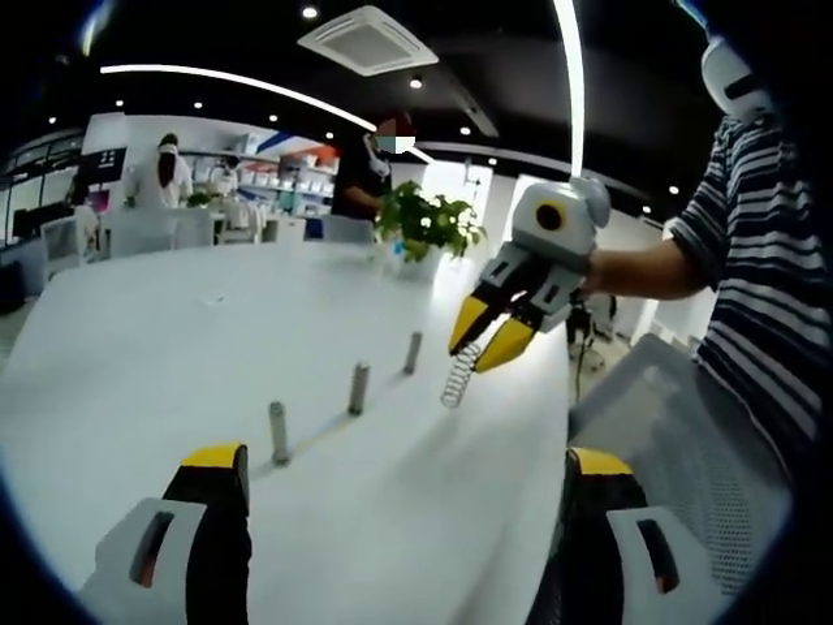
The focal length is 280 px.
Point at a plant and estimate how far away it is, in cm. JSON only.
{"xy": [423, 222], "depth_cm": 84.2}
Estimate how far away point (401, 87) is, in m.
2.831
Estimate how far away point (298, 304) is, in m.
0.500
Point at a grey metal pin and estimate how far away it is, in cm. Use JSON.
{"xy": [362, 370], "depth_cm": 24.4}
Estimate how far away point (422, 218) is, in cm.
84.0
